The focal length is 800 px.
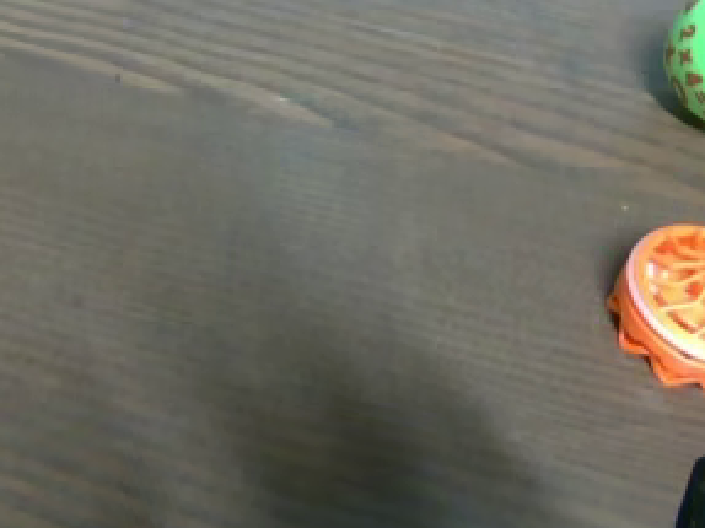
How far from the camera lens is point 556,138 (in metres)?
0.328

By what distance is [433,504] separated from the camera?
226 mm

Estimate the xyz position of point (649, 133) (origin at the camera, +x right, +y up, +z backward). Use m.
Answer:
(0.122, 0.054, -0.337)

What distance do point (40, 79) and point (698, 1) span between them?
26.0 centimetres

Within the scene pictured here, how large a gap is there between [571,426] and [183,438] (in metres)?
0.115

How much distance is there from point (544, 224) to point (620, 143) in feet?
0.204

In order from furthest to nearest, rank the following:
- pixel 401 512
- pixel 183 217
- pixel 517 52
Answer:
pixel 517 52
pixel 183 217
pixel 401 512

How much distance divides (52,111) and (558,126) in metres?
0.202

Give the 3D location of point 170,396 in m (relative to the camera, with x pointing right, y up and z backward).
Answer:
(-0.054, -0.039, -0.233)

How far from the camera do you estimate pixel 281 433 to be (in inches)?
9.11

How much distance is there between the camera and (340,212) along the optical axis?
286 mm

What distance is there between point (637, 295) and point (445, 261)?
0.204ft

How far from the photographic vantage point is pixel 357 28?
353mm

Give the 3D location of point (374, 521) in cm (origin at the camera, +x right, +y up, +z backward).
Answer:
(0.5, -6.9, -22.1)

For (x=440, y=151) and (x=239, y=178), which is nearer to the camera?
(x=239, y=178)

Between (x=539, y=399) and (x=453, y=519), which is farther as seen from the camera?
(x=539, y=399)

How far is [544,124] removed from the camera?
0.332 meters

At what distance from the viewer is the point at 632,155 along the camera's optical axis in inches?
12.91

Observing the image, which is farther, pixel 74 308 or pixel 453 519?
pixel 74 308

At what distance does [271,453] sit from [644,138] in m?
0.208

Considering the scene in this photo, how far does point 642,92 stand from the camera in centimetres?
35.4

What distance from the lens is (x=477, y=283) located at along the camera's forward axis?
0.276 metres

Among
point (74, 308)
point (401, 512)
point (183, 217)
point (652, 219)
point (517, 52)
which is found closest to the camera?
point (401, 512)
